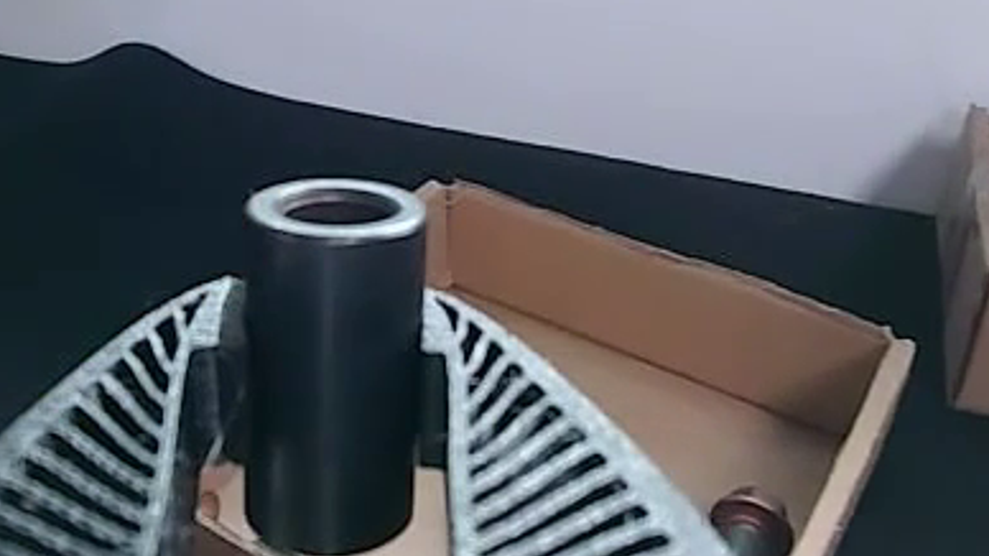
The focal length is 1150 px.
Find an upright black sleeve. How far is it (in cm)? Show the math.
Position in the image: (327, 417)
Edges: (335, 179), (335, 554)
Span in pixels = 554 - 179 = 375 px
Physical span: about 4.1 cm
Depth = focal length * physical span / span in pixels = 1150 * 4.1 / 375 = 12.6 cm
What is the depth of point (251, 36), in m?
0.52
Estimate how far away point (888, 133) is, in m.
0.44
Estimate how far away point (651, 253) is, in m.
0.35
